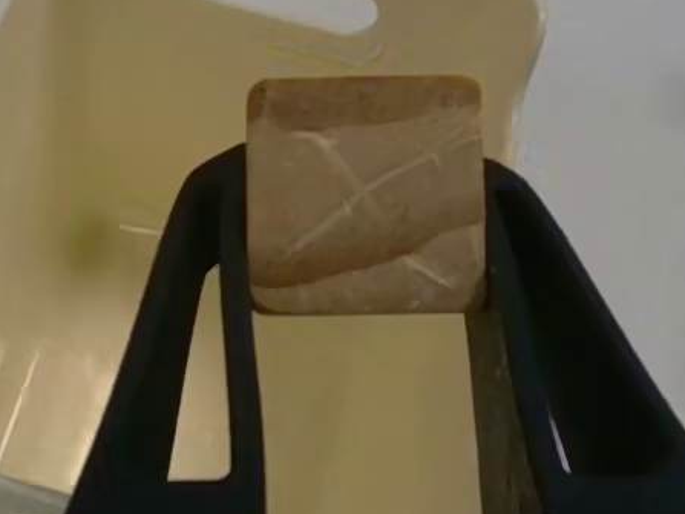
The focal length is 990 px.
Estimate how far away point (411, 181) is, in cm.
10.9
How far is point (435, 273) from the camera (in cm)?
10.7
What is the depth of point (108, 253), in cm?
28.4
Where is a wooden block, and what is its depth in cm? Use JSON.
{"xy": [367, 194], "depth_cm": 10.9}
